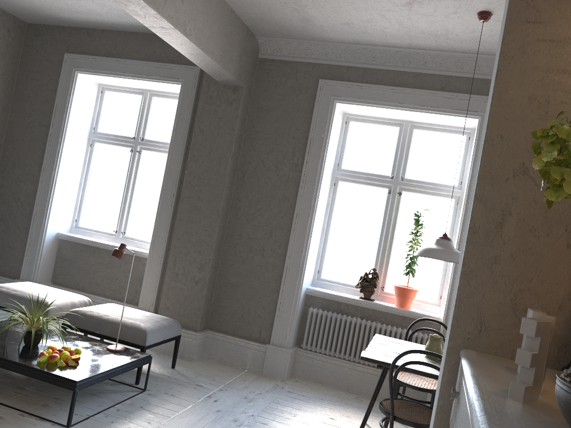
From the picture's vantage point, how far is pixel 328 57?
16.1ft

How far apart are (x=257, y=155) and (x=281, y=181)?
0.38 meters

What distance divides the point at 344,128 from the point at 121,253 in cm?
262

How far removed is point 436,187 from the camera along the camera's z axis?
16.2ft

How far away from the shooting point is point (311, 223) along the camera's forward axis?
483 centimetres

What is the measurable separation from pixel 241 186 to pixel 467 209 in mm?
2219

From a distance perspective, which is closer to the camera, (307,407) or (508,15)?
(508,15)

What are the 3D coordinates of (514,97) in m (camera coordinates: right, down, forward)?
(0.52, -0.29, 1.24)

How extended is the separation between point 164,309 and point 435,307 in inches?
106

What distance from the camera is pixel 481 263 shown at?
4.06ft

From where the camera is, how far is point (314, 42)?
4.80 metres

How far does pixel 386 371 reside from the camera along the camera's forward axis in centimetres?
340

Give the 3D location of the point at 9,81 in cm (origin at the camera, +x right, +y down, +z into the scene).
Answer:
(-352, -157, 585)

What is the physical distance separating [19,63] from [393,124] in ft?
14.8

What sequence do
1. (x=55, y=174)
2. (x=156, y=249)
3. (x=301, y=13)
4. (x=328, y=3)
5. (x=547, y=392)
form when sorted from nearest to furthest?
(x=547, y=392) → (x=328, y=3) → (x=301, y=13) → (x=156, y=249) → (x=55, y=174)

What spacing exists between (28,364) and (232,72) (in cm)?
292

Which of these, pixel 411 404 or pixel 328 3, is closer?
pixel 411 404

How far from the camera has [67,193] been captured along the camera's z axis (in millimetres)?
5847

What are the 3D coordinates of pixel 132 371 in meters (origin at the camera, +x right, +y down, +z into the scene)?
(-1.51, 1.37, 4.28)

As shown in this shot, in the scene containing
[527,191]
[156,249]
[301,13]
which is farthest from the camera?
[156,249]

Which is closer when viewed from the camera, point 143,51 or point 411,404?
point 411,404

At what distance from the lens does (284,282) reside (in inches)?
191

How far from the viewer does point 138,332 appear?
403 centimetres
